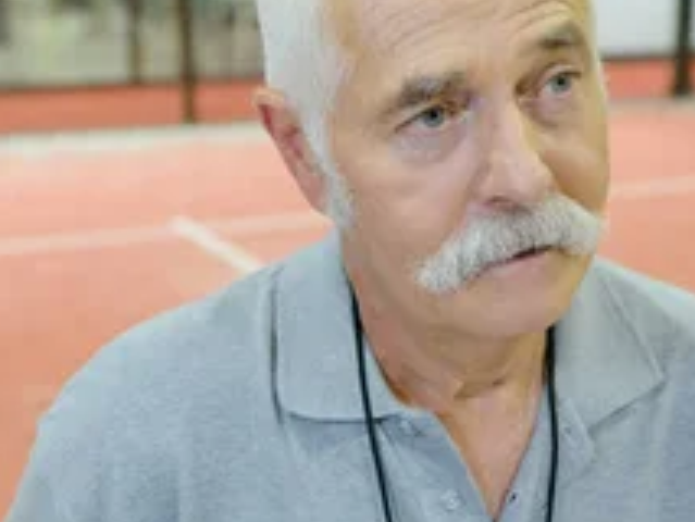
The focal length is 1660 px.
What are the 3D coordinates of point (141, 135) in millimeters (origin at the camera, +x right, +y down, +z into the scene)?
(-1268, -771, 10655)

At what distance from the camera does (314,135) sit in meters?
1.67

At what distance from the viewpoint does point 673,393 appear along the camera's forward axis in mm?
1601

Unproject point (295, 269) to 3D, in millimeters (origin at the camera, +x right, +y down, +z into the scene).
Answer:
(-51, 9, 1679)

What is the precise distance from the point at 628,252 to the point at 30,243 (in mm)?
2615

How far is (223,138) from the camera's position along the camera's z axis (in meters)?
10.6

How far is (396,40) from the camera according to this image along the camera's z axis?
5.15ft

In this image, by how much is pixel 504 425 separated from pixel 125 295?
16.2 ft

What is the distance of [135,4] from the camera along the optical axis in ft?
41.4

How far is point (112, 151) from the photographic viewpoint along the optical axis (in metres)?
10.2

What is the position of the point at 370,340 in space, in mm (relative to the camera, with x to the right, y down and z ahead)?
(23, 78, 1634)

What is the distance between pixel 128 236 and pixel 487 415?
6054 mm

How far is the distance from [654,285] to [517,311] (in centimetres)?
23

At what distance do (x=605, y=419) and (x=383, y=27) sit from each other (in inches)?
16.7

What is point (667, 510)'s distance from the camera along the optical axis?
1562mm

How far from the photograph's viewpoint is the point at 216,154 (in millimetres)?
9985

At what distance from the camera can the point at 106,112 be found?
1202cm

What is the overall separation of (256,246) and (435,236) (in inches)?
226
